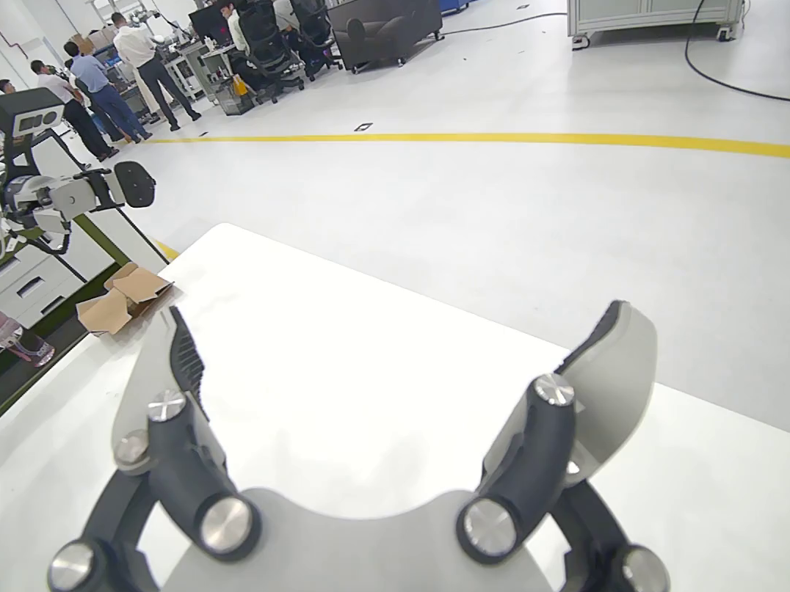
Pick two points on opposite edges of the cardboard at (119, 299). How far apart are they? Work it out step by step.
Physical size ≈ 13.7 cm
Edges: (86, 328), (153, 272)
Apparent size = sqrt((153 - 86)^2 + (328 - 272)^2) = 87 px
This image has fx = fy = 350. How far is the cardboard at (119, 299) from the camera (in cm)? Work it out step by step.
Distance = focal length * physical size / apparent size = 350 * 13.7 / 87 = 55.1 cm
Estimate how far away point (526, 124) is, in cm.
188.2
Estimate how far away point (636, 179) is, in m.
1.326
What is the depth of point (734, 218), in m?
1.056
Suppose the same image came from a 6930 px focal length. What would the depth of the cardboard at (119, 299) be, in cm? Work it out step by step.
Distance = focal length * physical size / apparent size = 6930 * 13.7 / 87 = 1091.3 cm
